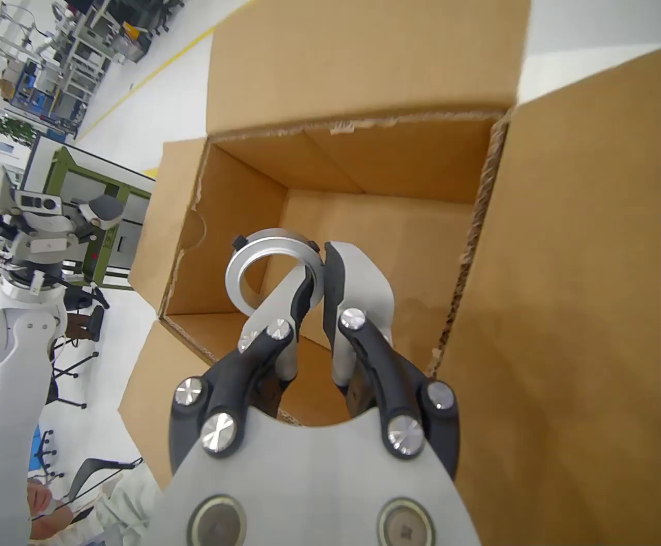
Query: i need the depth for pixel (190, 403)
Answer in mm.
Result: 66 mm.
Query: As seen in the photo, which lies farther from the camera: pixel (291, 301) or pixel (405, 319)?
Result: Pixel (405, 319).
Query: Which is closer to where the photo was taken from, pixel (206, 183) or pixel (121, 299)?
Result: Pixel (206, 183).
